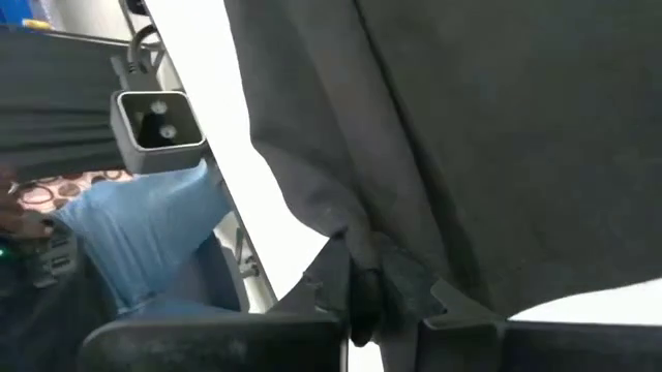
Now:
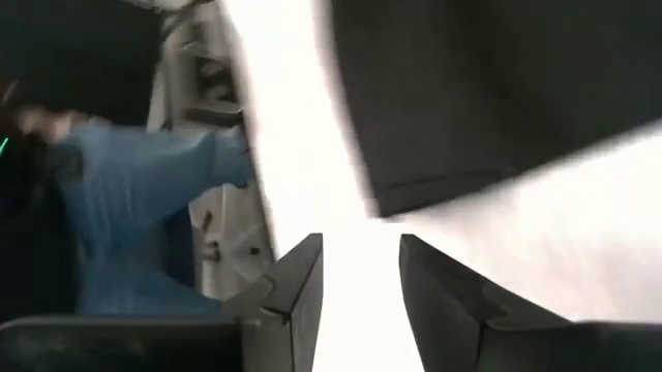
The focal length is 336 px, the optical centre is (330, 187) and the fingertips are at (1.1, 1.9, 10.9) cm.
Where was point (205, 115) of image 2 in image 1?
[165, 153]
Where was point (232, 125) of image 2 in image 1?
[199, 160]
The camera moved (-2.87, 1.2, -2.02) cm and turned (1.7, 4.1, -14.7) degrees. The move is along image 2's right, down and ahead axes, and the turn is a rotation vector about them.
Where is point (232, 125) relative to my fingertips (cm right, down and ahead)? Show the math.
Match in image 1: (199, 160)
Lens distortion: small
Without the rotation = (199, 160) rotated by (-1.7, -4.1, 14.7) degrees = (182, 133)
Parallax in x = 182 - 232 = -50 px
Pixels from centre = 182 - 330 = -148 px
Depth = (focal length · move right - pixels from centre · move ahead) / parallax = (336 · (-2.87) - (-148) · (-2.02)) / (-50) = (-964.32 - 298.96) / (-50) = -1263.28 / (-50) = 25.3 cm
Right of the camera = (x - centre x) · depth / focal length = (232 - 330) · 25.3 / 336 = -7.4 cm
Down from the camera = (y - centre y) · depth / focal length = (125 - 187) · 25.3 / 336 = -4.7 cm
From the fingertips = (right, down, depth) - fingertips = (-7.4, -4.7, 25.3) - (1.1, 1.9, 10.9) = (-8.5, -6.6, 14.4) cm
Is that point where the fingertips would close? no
